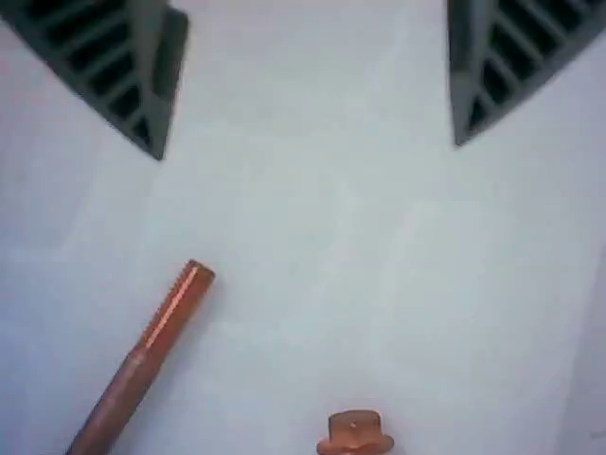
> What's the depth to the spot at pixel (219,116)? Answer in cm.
24.8cm.
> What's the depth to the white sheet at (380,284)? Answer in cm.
25.8cm.
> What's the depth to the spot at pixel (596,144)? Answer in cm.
24.9cm.
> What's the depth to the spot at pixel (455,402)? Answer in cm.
26.4cm.
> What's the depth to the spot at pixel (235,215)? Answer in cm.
25.4cm.
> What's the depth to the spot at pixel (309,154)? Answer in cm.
25.1cm.
